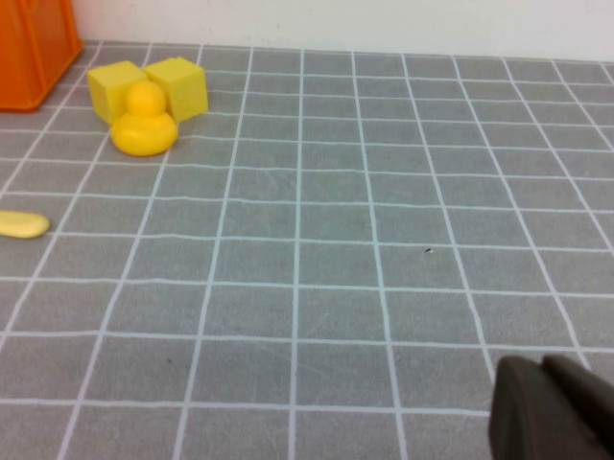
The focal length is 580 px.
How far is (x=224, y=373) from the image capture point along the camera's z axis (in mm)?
291

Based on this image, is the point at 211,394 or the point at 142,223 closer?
the point at 211,394

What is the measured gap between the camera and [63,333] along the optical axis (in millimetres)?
306

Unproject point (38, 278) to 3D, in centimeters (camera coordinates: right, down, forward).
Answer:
(-15.2, 2.0, 33.5)

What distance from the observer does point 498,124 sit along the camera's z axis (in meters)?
0.500

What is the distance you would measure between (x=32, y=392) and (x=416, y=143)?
329mm

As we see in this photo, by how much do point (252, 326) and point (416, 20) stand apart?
0.399 metres

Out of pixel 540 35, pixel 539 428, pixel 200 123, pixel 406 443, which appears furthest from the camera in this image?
pixel 540 35

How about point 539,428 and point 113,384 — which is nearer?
point 539,428

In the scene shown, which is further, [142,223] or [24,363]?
[142,223]

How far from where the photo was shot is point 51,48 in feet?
1.623

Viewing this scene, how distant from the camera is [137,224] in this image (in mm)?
375

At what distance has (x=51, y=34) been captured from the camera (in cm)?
49.3

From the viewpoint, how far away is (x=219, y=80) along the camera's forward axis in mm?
536

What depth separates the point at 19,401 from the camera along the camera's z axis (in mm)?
274

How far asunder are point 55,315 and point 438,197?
0.854ft

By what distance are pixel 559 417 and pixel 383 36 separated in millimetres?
554

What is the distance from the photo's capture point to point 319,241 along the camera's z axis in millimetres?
371

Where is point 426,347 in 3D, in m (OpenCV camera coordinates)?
(0.065, 0.056, 0.310)

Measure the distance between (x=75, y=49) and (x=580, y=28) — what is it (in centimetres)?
49.0

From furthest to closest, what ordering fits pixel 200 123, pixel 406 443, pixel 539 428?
1. pixel 200 123
2. pixel 406 443
3. pixel 539 428

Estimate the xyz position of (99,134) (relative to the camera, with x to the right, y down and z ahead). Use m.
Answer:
(-0.160, -0.084, 0.455)
